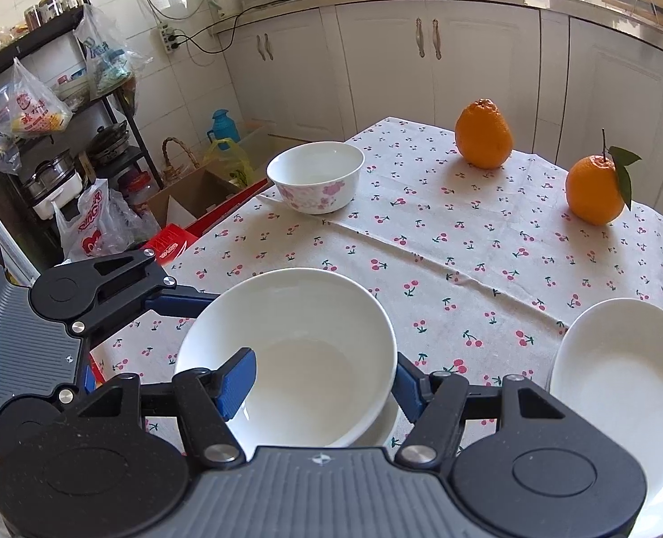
nearer the camera? the spot at [491, 345] or the spot at [278, 12]
[1] the spot at [278, 12]
[2] the spot at [491, 345]
-> 2
For my depth test, please say which of the worktop at [467, 259] and the spot at [507, 398] is the farther object.
[1] the worktop at [467, 259]
[2] the spot at [507, 398]
-> 1
If you stretched a string from the spot at [241, 182] straight to the worktop at [467, 259], how long would it be?
[1] 203.0 centimetres
[2] 351.1 centimetres
[3] 607.3 centimetres
[4] 117.4 centimetres
-> 4
What's the additional depth of the spot at [241, 182] compared with the spot at [336, 147]?
[1] 60.5 centimetres
[2] 136.8 centimetres
[3] 91.0 centimetres
-> 3
